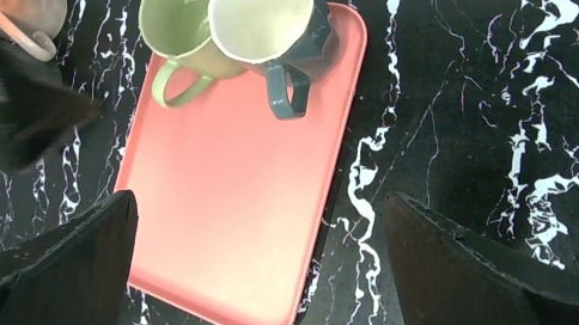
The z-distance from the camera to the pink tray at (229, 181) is 447 mm.
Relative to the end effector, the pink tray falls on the left.
